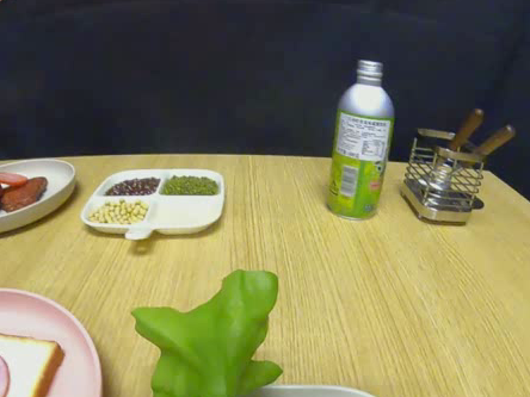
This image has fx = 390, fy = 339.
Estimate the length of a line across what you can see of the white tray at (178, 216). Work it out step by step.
Physical size ≈ 17.6 cm
Edge pixels: (85, 205), (223, 205)
Apparent size = 223 − 85 = 138 px
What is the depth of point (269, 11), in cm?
56.4
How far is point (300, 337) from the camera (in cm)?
28.3
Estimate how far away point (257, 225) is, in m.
0.453
